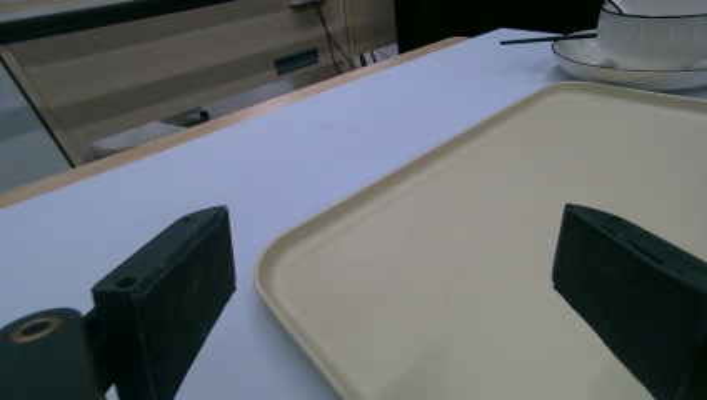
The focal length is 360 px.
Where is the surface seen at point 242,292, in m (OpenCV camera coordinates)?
(-0.064, 0.053, 0.207)

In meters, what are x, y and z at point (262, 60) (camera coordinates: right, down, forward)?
(-0.354, -0.543, 1.403)

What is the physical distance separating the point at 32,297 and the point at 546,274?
303 millimetres

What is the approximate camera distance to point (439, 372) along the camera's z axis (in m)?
0.156

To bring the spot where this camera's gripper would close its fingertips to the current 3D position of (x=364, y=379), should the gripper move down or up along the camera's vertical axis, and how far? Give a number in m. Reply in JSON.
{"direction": "down", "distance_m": 0.071}

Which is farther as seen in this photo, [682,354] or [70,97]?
[70,97]

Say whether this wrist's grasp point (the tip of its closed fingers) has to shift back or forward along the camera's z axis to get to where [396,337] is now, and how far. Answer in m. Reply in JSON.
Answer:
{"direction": "forward", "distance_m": 0.058}

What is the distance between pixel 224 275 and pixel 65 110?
1370 millimetres

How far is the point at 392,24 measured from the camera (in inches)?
64.65

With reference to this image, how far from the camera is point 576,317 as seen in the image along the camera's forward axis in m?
0.169

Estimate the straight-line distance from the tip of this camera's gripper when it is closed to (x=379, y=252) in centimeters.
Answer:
10.8

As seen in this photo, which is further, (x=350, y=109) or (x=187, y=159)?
(x=350, y=109)

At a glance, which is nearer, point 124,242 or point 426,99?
point 124,242

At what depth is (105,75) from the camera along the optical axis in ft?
3.721

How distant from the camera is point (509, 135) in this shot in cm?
31.6

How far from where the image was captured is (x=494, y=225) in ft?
0.740

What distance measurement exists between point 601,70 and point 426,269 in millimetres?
298

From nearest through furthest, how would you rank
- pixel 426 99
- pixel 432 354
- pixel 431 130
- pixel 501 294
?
pixel 432 354
pixel 501 294
pixel 431 130
pixel 426 99

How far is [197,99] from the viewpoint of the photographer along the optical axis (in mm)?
1331

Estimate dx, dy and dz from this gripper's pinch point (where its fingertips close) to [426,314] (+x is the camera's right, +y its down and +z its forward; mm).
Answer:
(27, 49, 67)

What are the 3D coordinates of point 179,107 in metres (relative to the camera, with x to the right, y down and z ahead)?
(-0.633, -0.337, 1.307)

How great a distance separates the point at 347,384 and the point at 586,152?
25.1 centimetres

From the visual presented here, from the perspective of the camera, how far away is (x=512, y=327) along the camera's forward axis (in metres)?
0.169

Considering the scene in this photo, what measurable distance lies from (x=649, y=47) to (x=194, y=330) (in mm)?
441

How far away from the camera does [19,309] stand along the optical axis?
0.215 m

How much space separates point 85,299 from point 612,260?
262mm

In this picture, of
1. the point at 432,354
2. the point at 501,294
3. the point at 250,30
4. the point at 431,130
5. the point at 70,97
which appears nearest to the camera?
the point at 432,354
